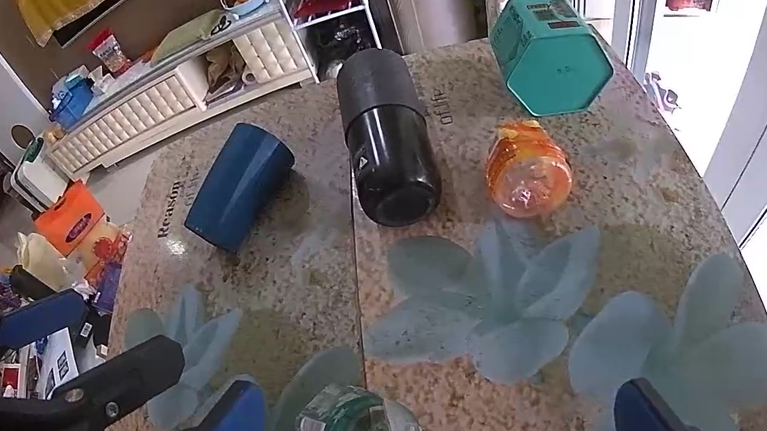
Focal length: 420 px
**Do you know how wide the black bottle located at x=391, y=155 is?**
0.068 metres

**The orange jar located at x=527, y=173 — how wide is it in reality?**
0.062 metres

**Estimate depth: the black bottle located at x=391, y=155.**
0.311 metres

